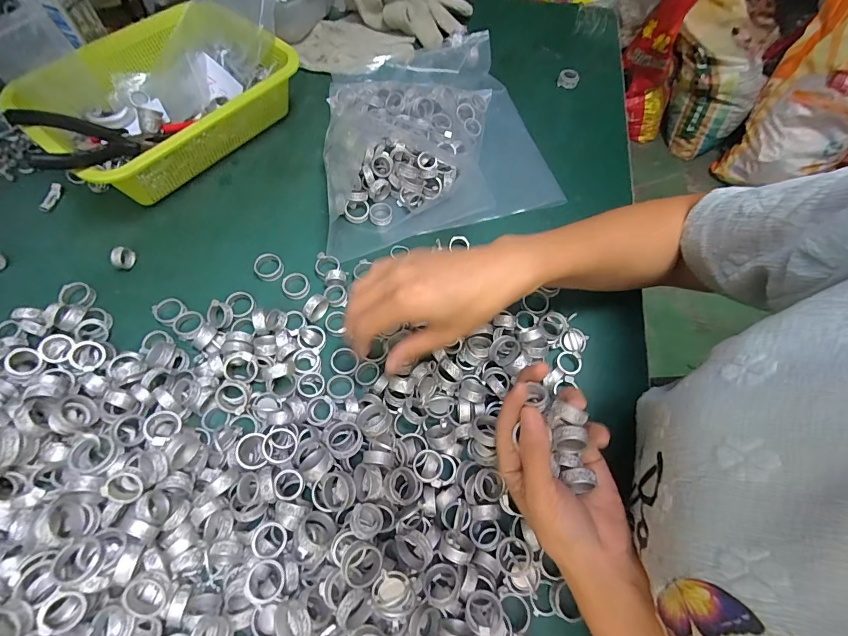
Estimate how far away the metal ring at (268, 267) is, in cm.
41.7
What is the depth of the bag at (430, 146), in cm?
49.8
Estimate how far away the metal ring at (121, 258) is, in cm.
41.0
